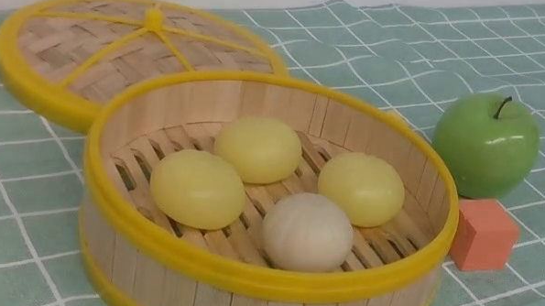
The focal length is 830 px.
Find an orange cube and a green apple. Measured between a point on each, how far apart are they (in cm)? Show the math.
Orange cube: at (488, 229), depth ~ 53.9 cm
Green apple: at (488, 128), depth ~ 60.4 cm
Difference in the image plane ~ 7.6 cm
Depth difference = 60.4 - 53.9 = 6.5 cm
Total distance = sqrt(difference in the image plane**2 + depth difference**2) = sqrt(7.6**2 + 6.5**2) = 10.0 cm
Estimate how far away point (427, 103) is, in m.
0.76
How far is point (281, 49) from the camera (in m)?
0.78
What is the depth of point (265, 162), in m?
0.51
